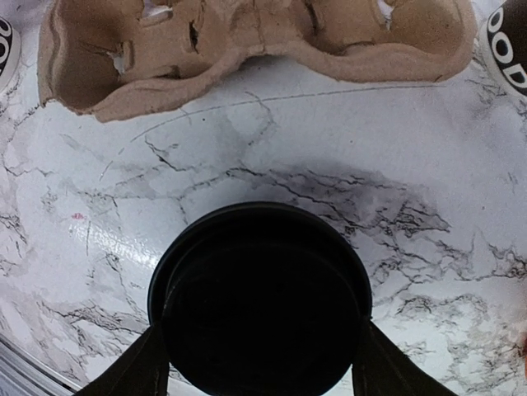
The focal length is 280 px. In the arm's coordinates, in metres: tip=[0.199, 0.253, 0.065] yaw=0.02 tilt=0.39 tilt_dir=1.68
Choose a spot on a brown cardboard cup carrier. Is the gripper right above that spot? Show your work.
Brown cardboard cup carrier: pixel (174, 53)
Where the gripper would land: (260, 339)
Error right in the image ≈ -0.047 m
Error up in the image ≈ 0.127 m
Image right, in the arm's axes = (cos(yaw), sin(yaw)) = (cos(0.02), sin(0.02)) = (1.000, 0.020)
Image up, in the arm's axes = (-sin(yaw), cos(yaw)) = (-0.020, 1.000)
Move = error right × image right + error up × image up = -0.047 × (1.000, 0.020) + 0.127 × (-0.020, 1.000) = (-0.050, 0.126) m
Goal = tip + move = (0.199, 0.253) + (-0.050, 0.126) = (0.149, 0.379) m
Length of the move = √((-0.050)² + 0.126²) = 0.136 m
Lined up (within 0.02 m)? 0.136 ≥ 0.02, so no
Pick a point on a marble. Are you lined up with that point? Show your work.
Marble: pixel (414, 168)
Where the gripper would land: (260, 339)
Error right in the image ≈ 0.085 m
Error up in the image ≈ 0.062 m
Image right, in the arm's axes = (cos(yaw), sin(yaw)) = (cos(0.02), sin(0.02)) = (1.000, 0.020)
Image up, in the arm's axes = (-sin(yaw), cos(yaw)) = (-0.020, 1.000)
Move = error right × image right + error up × image up = 0.085 × (1.000, 0.020) + 0.062 × (-0.020, 1.000) = (0.084, 0.064) m
Goal = tip + move = (0.199, 0.253) + (0.084, 0.064) = (0.283, 0.317) m
Length of the move = √(0.084² + 0.064²) = 0.106 m
Lined up (within 0.02 m)? 0.106 ≥ 0.02, so no
